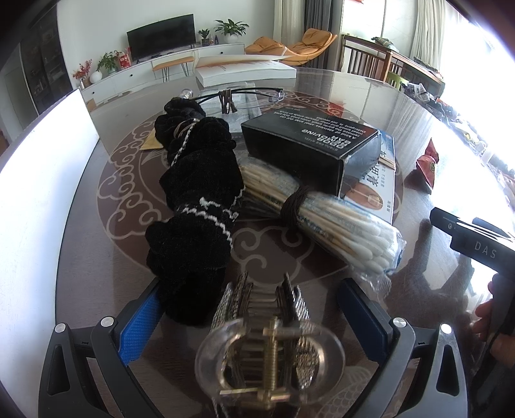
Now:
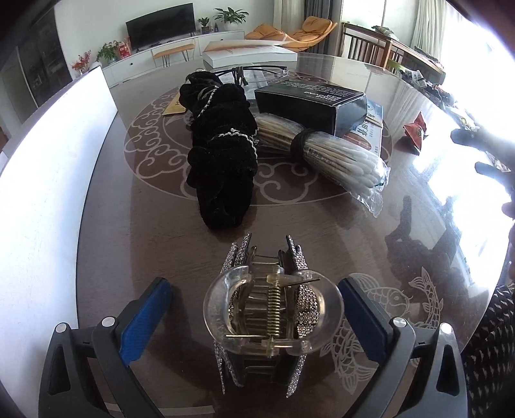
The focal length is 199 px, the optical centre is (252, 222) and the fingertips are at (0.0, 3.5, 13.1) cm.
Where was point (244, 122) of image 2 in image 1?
[222, 184]
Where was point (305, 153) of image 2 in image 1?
[299, 223]
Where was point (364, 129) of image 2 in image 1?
[374, 175]
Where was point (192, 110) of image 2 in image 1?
[168, 151]
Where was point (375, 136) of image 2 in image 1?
[387, 185]
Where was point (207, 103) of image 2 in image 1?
[182, 145]
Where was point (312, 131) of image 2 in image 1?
[309, 190]
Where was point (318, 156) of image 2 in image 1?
[315, 229]
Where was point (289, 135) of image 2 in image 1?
[280, 197]
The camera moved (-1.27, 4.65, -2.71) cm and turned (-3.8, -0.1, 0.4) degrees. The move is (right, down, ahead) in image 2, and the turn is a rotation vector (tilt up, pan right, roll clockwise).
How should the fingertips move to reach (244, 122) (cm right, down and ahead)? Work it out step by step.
In image 1: (222, 184)
Lens distortion: too large to triangulate
Estimated depth ≈ 14.6 cm
Right of the camera ≈ -0.6 cm
Down from the camera ≈ -8.1 cm
Offset = (right, down, depth) - fingertips = (-0.6, -8.1, 14.6) - (0.0, 3.5, 13.1) = (-0.6, -11.6, 1.5) cm
Is that point where the fingertips would close? no
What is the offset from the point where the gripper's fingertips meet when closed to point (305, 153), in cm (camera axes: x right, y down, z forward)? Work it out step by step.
In image 1: (299, 223)
Lens distortion: too large to triangulate
Estimated depth ≈ 14.6 cm
Right of the camera ≈ 4.2 cm
Down from the camera ≈ -5.5 cm
Offset = (right, down, depth) - fingertips = (4.2, -5.5, 14.6) - (0.0, 3.5, 13.1) = (4.2, -9.0, 1.5) cm
Is that point where the fingertips would close? no
